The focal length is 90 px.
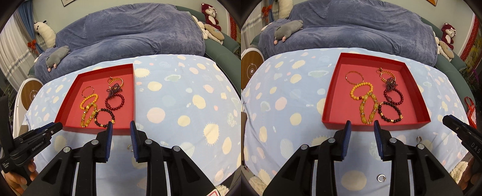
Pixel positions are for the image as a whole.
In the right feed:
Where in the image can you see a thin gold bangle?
(354, 78)

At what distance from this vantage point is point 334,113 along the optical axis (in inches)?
8.36

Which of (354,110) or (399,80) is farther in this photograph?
(399,80)

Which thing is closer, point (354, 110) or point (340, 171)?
point (340, 171)

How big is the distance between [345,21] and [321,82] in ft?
3.543

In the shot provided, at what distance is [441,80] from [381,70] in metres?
0.420

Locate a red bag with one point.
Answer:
(470, 110)

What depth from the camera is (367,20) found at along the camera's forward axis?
0.868 metres

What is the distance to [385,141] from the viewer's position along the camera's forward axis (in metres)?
0.079

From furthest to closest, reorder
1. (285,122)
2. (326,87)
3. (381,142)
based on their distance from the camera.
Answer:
1. (326,87)
2. (285,122)
3. (381,142)

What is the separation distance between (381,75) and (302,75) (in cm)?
27.3

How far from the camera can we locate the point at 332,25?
87.6 cm

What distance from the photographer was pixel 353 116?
21.5cm

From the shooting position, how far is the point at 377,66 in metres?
0.335

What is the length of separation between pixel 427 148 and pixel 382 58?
323 millimetres

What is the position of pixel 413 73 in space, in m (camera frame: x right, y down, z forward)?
(0.243, -0.116, 0.377)

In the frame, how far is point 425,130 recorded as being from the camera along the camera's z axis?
21.5 cm

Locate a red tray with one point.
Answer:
[331,97]

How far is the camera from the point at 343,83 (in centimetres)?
27.0

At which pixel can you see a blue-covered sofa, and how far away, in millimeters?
(362, 26), 871 millimeters

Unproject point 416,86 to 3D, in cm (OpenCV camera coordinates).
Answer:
(16.7, -3.6, 24.6)

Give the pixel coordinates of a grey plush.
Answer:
[288, 29]
